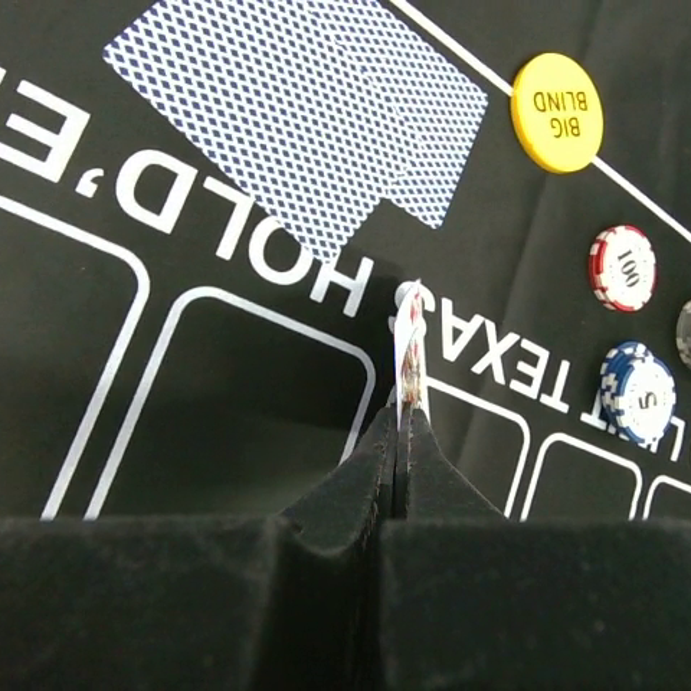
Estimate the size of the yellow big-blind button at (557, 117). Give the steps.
Actual span ~ 5.1 cm
Opposite edges: (544, 54), (570, 172)
Span in pixels = sqrt((570 - 544)**2 + (172 - 54)**2) = 121 px
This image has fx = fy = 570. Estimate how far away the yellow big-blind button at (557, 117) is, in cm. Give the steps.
Distance = focal length * actual span / span in pixels = 570 * 5.1 / 121 = 24.0 cm
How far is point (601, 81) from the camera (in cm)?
26.5
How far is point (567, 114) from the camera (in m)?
0.246
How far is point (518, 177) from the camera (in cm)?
23.8
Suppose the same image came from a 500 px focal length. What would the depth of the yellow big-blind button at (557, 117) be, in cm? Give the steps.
Distance = focal length * actual span / span in pixels = 500 * 5.1 / 121 = 21.1 cm
